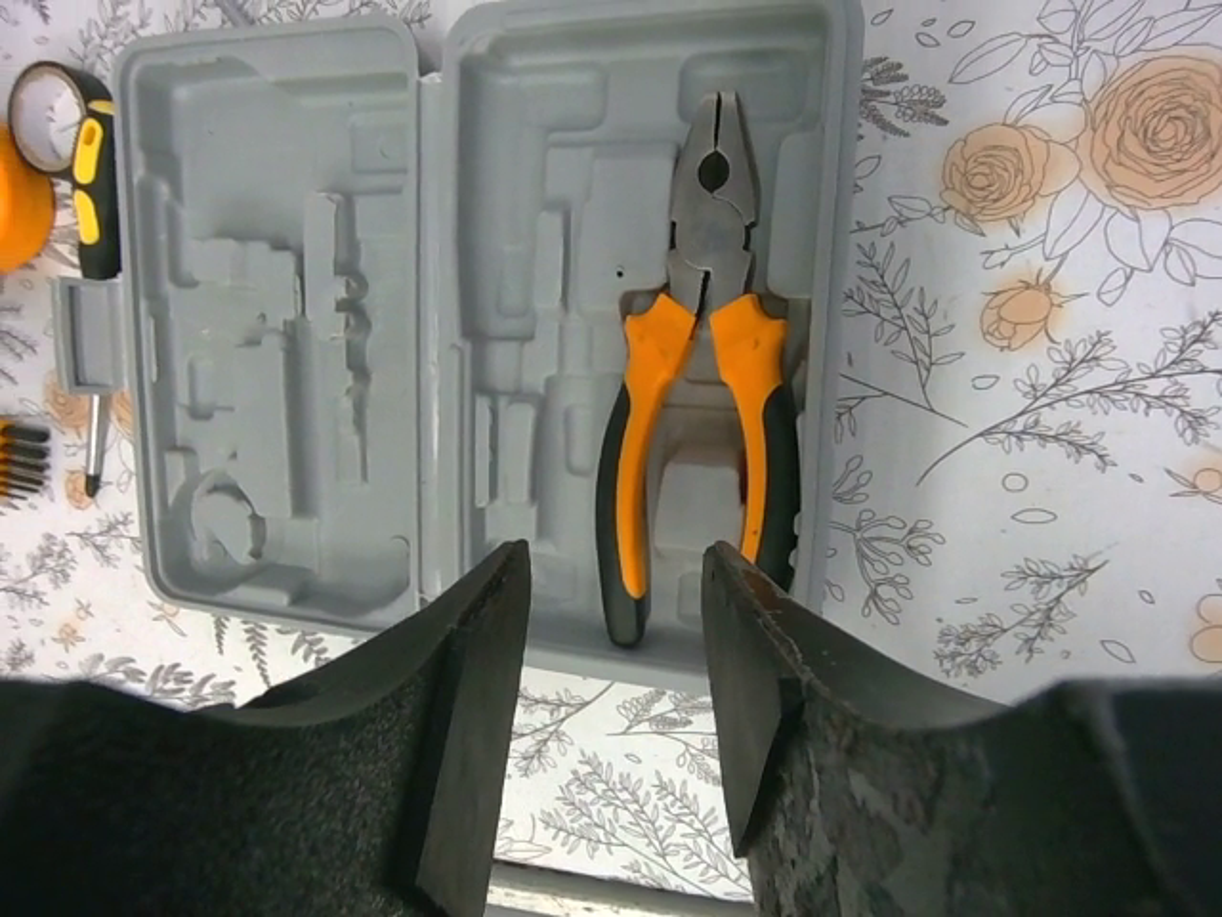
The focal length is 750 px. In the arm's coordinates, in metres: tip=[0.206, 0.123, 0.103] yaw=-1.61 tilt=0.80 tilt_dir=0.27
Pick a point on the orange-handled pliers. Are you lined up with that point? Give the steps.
Orange-handled pliers: pixel (715, 211)
Going straight down, the gripper lands at: (698, 498)
Offset right in the image ≈ 0.005 m
Offset up in the image ≈ 0.081 m
Image right, in the arm's axes = (cos(yaw), sin(yaw)) = (cos(-1.61), sin(-1.61)) = (-0.039, -0.999)
Image up, in the arm's axes = (-sin(yaw), cos(yaw)) = (0.999, -0.039)
Move = offset right × image right + offset up × image up = 0.005 × (-0.039, -0.999) + 0.081 × (0.999, -0.039) = (0.081, -0.008) m
Target = tip + move = (0.206, 0.123) + (0.081, -0.008) = (0.287, 0.115) m
Distance to move = √(0.081² + (-0.008)²) = 0.081 m
Lined up (within 0.02 m)? 0.081 ≥ 0.02, so no
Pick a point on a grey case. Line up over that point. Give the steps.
Grey case: pixel (358, 325)
Going straight down, the gripper lands at: (698, 498)
Offset right in the image ≈ -0.120 m
Offset up in the image ≈ 0.054 m
Image right, in the arm's axes = (cos(yaw), sin(yaw)) = (cos(-1.61), sin(-1.61)) = (-0.039, -0.999)
Image up, in the arm's axes = (-sin(yaw), cos(yaw)) = (0.999, -0.039)
Move = offset right × image right + offset up × image up = -0.120 × (-0.039, -0.999) + 0.054 × (0.999, -0.039) = (0.059, 0.118) m
Target = tip + move = (0.206, 0.123) + (0.059, 0.118) = (0.265, 0.241) m
Distance to move = √(0.059² + 0.118²) = 0.132 m
Already lined up (within 0.02 m)? 0.132 ≥ 0.02, so no
